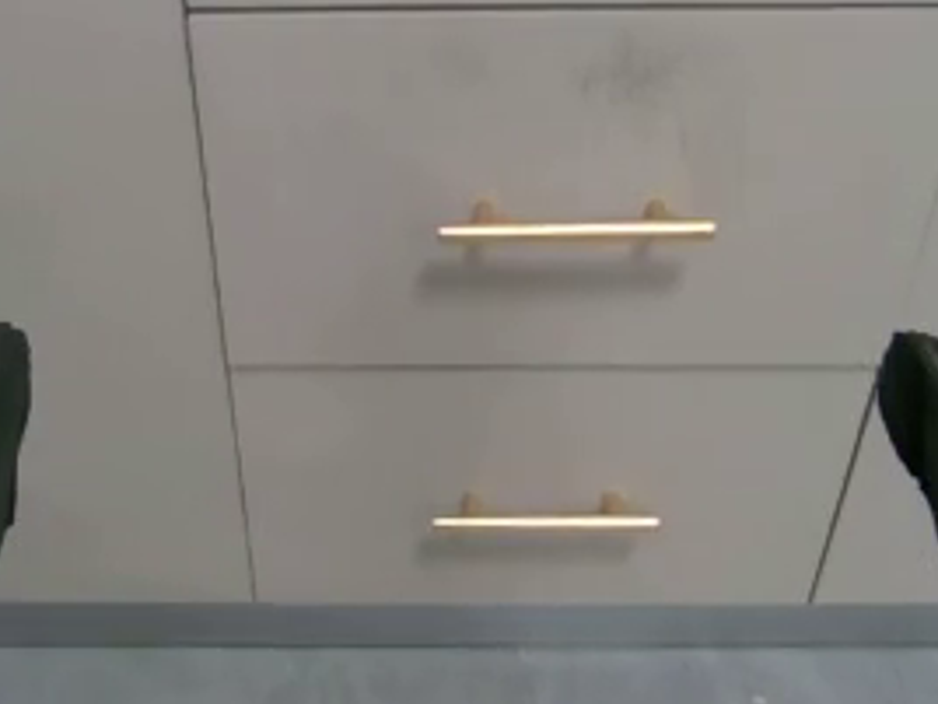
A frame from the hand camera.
**With the camera at the origin and axes x right, y down, z forward, what are the coordinates of the brass bar handle in centimetres?**
15.7, -9.2, 63.7

